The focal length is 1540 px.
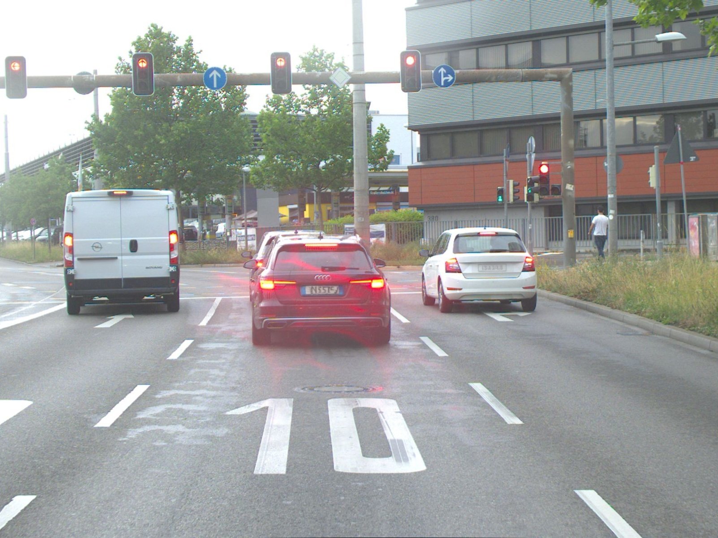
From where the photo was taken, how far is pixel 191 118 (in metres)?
68.7

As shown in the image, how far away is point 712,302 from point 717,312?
0.62m

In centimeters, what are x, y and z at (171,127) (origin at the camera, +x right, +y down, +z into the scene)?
(-838, -628, 6883)

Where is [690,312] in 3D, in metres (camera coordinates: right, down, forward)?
(4.71, 0.61, 21.79)

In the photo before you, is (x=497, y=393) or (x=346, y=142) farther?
(x=346, y=142)

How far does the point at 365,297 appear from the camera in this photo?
19.0 meters

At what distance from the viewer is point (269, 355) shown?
58.8 feet

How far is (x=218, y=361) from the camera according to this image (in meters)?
17.2

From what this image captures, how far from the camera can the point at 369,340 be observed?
1992 cm

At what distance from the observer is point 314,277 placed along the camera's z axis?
19046 mm

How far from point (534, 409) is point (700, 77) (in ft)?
185

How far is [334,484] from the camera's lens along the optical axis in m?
9.24

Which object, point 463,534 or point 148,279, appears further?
point 148,279

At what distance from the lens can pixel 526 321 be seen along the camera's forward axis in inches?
913

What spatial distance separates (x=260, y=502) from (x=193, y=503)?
0.39m

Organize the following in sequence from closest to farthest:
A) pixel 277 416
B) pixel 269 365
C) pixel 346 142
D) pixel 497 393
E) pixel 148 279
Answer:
pixel 277 416
pixel 497 393
pixel 269 365
pixel 148 279
pixel 346 142

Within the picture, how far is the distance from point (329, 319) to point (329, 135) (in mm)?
45356

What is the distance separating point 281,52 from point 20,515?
102ft

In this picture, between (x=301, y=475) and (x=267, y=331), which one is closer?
(x=301, y=475)

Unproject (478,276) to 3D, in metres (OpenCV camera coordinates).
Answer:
(2.01, 0.12, 25.85)

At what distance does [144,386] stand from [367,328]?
5745mm

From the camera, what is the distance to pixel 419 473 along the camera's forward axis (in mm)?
9612

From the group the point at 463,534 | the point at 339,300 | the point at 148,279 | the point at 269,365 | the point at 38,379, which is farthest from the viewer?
the point at 148,279
